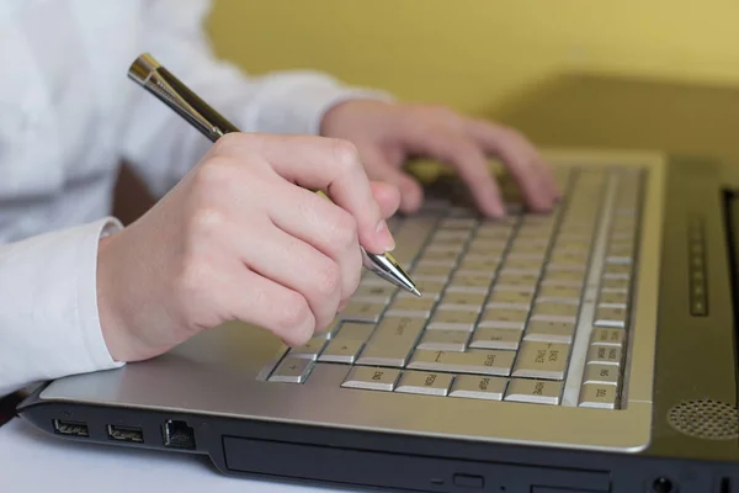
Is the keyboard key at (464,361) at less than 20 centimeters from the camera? No.
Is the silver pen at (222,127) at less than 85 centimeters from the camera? Yes.
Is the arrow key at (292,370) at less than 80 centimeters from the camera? Yes.
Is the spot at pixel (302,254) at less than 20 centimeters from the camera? No.
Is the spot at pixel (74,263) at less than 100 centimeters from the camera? Yes.
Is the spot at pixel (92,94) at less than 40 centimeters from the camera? No.
